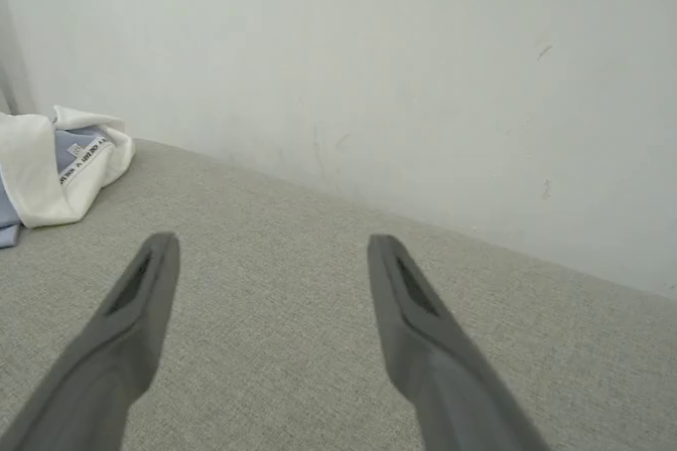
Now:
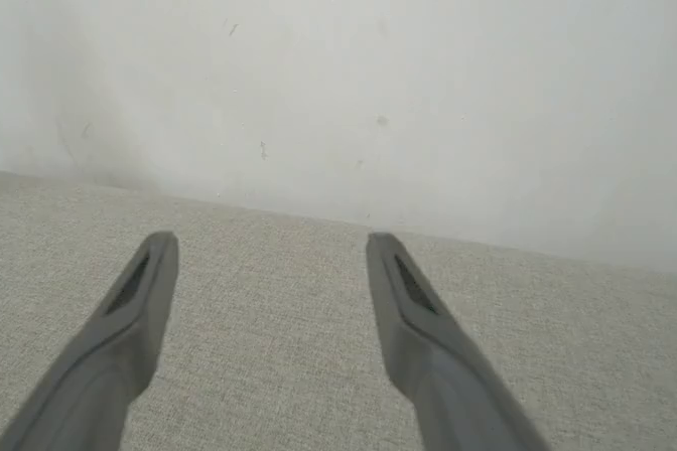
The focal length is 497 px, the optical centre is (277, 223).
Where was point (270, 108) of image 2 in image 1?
[568, 143]
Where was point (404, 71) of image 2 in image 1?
out of view
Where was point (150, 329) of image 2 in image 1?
on the gripper
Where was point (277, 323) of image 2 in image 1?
[646, 439]
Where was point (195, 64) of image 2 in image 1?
[484, 87]
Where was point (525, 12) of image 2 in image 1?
out of view
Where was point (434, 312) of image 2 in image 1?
on the gripper
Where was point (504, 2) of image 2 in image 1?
out of view
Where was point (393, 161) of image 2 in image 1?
out of view
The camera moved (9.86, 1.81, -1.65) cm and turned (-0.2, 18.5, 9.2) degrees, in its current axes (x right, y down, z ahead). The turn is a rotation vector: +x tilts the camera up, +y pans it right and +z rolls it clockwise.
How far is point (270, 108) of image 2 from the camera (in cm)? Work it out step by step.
In image 1: (568, 143)
Lens distortion: small
Without the rotation = (568, 143) rotated by (0.2, -18.5, -9.2) degrees = (368, 122)
Parallax in x = 368 − 270 = 98 px
Pixels from centre = 368 − 277 = 91 px
Depth = (focal length × move right − pixels from centre × move ahead) / parallax = (497 × 9.86 − 91 × (-1.65)) / 98 = (4900.42 − (-150.15)) / 98 = 5050.57 / 98 = 51.5 cm
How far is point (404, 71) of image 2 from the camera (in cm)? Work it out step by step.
In image 1: out of view, so can't triangulate
Depth by eye ≈ 44.6 cm
